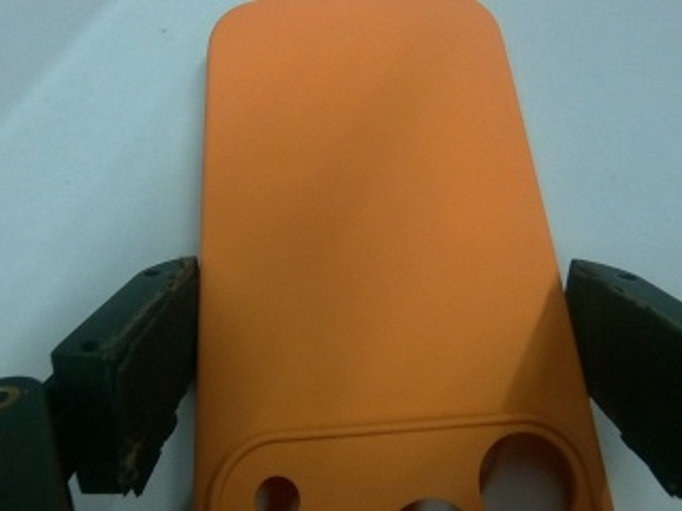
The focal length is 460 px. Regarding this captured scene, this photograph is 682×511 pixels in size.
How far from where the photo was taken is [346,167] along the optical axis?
3.63 inches

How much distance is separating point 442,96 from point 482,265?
1.51 inches

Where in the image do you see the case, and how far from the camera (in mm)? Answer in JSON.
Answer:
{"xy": [359, 213], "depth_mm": 89}

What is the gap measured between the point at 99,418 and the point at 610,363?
80 mm

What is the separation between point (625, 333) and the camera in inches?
2.93

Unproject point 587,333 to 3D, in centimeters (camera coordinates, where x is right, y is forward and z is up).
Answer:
(4.4, 8.3, -1.4)

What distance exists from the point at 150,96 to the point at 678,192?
0.142 metres

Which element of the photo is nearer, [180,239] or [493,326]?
[493,326]

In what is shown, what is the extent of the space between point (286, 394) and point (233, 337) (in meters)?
0.014

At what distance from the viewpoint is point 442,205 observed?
0.293ft

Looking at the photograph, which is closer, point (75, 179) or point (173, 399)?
point (173, 399)

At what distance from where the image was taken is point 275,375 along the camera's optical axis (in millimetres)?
78

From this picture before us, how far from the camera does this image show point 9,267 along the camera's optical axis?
110 mm

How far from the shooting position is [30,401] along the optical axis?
0.057m

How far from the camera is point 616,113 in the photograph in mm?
125

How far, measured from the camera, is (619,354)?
7.6 centimetres

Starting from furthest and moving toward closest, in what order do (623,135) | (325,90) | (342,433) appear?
(623,135), (325,90), (342,433)

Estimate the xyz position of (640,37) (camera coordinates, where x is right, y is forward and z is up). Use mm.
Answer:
(87, 133, 64)
